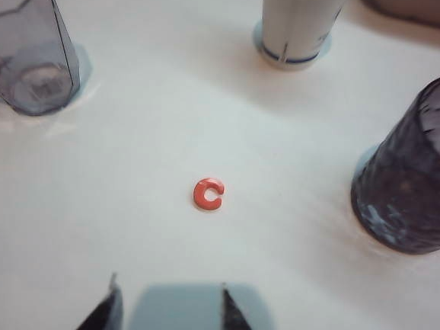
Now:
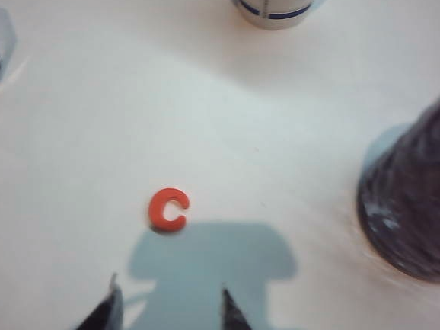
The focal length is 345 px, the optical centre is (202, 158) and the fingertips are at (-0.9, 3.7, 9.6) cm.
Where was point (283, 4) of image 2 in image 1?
[297, 52]
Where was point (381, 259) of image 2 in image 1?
[368, 236]
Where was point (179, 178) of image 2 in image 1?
[216, 170]
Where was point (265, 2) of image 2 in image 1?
[284, 51]
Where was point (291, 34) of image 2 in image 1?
[303, 75]
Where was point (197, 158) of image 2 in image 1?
[230, 158]
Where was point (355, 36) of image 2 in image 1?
[351, 78]
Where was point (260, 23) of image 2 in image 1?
[279, 66]
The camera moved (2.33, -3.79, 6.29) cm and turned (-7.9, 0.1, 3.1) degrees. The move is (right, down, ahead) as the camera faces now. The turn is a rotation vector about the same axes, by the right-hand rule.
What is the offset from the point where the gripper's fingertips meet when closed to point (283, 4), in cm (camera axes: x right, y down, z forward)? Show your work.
Same point in image 1: (297, 52)
Lens distortion: small
Corrected for the turn = (297, 52) rotated by (7.9, -0.1, -3.1) degrees = (294, -8)
Disparity in y = -8 - 4 = -12 px
Pixels from centre = -8 - 158 = -166 px
Depth = (focal length × move down - pixels from centre × move ahead) / disparity = (345 × (-3.79) - (-166) × 6.29) / (-12) = (-1307.55 - (-1044.14)) / (-12) = -263.41 / (-12) = 22.0 cm
Right of the camera = (x - centre x) × depth / focal length = (283 - 202) × 22.0 / 345 = 5.2 cm
Down from the camera = (y - centre y) × depth / focal length = (4 - 158) × 22.0 / 345 = -9.8 cm
From the fingertips = (right, down, depth) - fingertips = (5.2, -9.8, 22.0) - (-0.9, 3.7, 9.6) = (6.1, -13.5, 12.4) cm
Between the fingers? no
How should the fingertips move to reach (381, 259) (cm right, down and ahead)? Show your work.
Same point in image 1: (368, 236)
Lens distortion: small
Corrected for the turn = (368, 236) rotated by (7.9, -0.1, -3.1) degrees = (367, 178)
Disparity in y = 178 - 259 = -81 px
Pixels from centre = 178 - 158 = 20 px
Depth = (focal length × move down - pixels from centre × move ahead) / disparity = (345 × (-3.79) - 20 × 6.29) / (-81) = (-1307.55 - 125.8) / (-81) = -1433.35 / (-81) = 17.7 cm
Right of the camera = (x - centre x) × depth / focal length = (381 - 202) × 17.7 / 345 = 9.2 cm
Down from the camera = (y - centre y) × depth / focal length = (259 - 158) × 17.7 / 345 = 5.2 cm
From the fingertips = (right, down, depth) - fingertips = (9.2, 5.2, 17.7) - (-0.9, 3.7, 9.6) = (10.1, 1.5, 8.1) cm
Between the fingers? no
